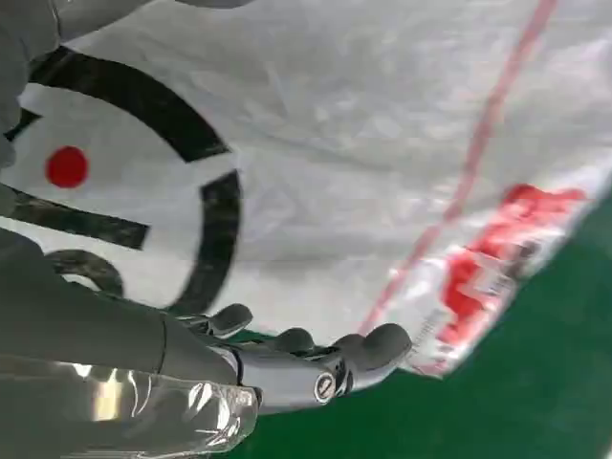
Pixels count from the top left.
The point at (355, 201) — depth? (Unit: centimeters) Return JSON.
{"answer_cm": 26.3}

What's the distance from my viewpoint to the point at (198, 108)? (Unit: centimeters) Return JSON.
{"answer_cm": 23.3}

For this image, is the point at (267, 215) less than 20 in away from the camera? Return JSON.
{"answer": true}

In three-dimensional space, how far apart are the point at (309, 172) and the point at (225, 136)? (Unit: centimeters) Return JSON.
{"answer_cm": 5.5}

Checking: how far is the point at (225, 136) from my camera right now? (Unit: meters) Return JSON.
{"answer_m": 0.240}

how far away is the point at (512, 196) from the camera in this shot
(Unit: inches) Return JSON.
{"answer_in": 11.0}

